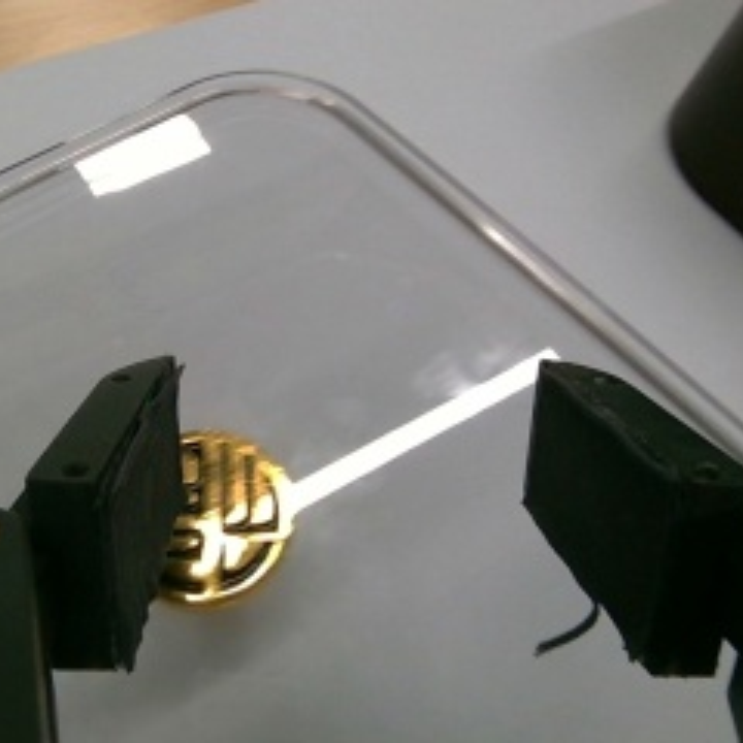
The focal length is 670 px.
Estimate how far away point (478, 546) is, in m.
0.159
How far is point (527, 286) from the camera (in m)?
0.198
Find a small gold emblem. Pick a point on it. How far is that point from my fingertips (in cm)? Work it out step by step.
Where the fingertips would meet: pixel (358, 410), depth ≈ 11.2 cm
Small gold emblem: pixel (239, 515), depth ≈ 13.3 cm
Ahead = object depth − fingertip depth = 13.3 − 11.2 = 2.1 cm
Right of the fingertips ≈ -2.1 cm
Down from the fingertips ≈ 2.2 cm
Total distance = √(ahead² + right² + down²) = √(2.1² + (-2.1)² + 2.2²) = 3.7 cm
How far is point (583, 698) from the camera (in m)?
0.145
